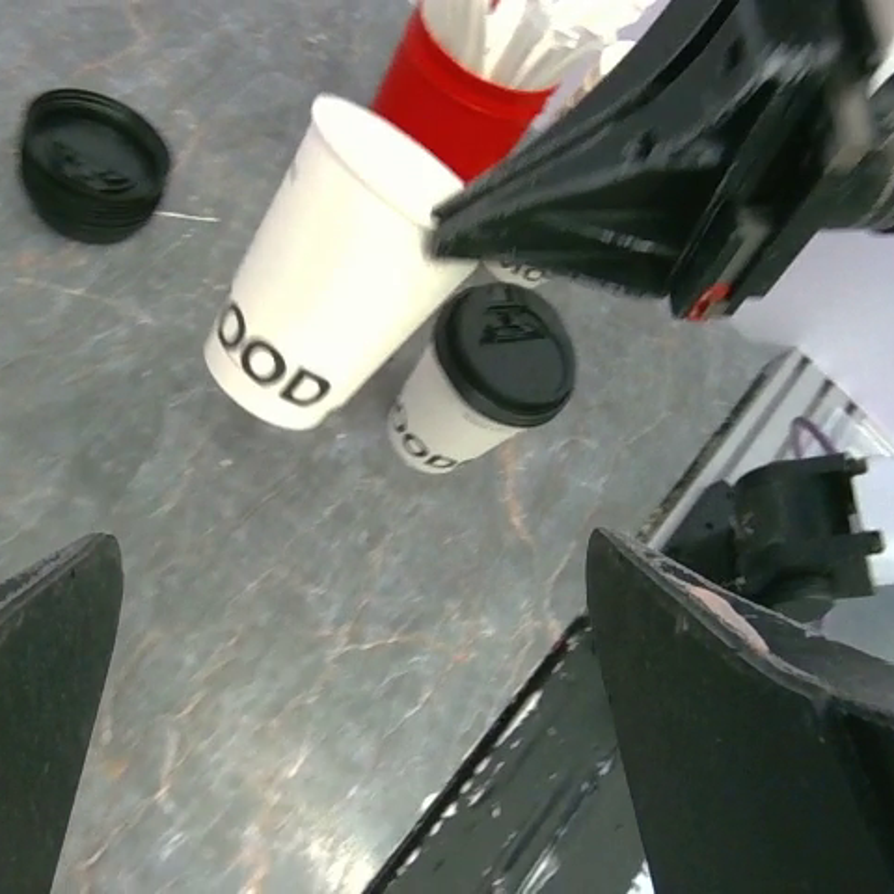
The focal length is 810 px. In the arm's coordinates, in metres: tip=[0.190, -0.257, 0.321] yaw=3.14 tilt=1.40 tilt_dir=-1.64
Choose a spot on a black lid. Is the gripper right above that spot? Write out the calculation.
Black lid: at (503, 345)
Where the gripper would land: (147, 765)
Gap right in the image ~ 0.159 m
Gap up in the image ~ 0.214 m
Image right, in the arm's axes = (cos(yaw), sin(yaw)) = (cos(3.14), sin(3.14)) = (-1.000, 0.002)
Image up, in the arm's axes = (-sin(yaw), cos(yaw)) = (-0.002, -1.000)
Move = gap right * image right + gap up * image up = 0.159 * (-1.000, 0.002) + 0.214 * (-0.002, -1.000) = (-0.159, -0.214) m
Goal = tip + move = (0.190, -0.257) + (-0.159, -0.214) = (0.031, -0.471) m
Length of the move = sqrt((-0.159)**2 + (-0.214)**2) = 0.267 m
Lined up (within 0.02 m)? 0.267 >= 0.02, so no
